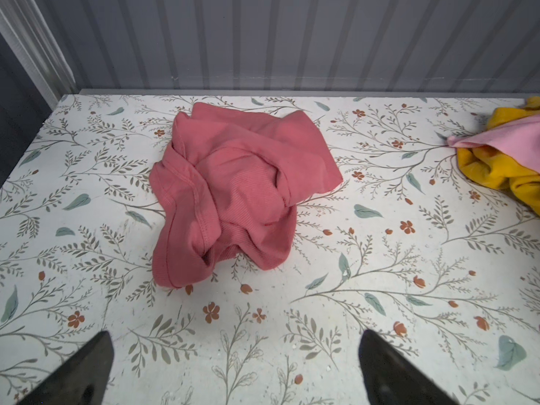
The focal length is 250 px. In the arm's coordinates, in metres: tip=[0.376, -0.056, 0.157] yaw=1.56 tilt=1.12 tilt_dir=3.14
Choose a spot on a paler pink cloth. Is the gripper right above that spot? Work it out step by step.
Paler pink cloth: pixel (243, 164)
Going straight down, the gripper lands at: (236, 379)
Offset right in the image ≈ 0.010 m
Offset up in the image ≈ 0.154 m
Image right, in the arm's axes = (cos(yaw), sin(yaw)) = (cos(1.56), sin(1.56)) = (0.011, 1.000)
Image up, in the arm's axes = (-sin(yaw), cos(yaw)) = (-1.000, 0.011)
Move = offset right × image right + offset up × image up = 0.010 × (0.011, 1.000) + 0.154 × (-1.000, 0.011) = (-0.154, 0.012) m
New position = tip + move = (0.376, -0.056) + (-0.154, 0.012) = (0.222, -0.044) m
Length of the move = √((-0.154)² + 0.012²) = 0.154 m
Lined up (within 0.02 m)? 0.154 ≥ 0.02, so no
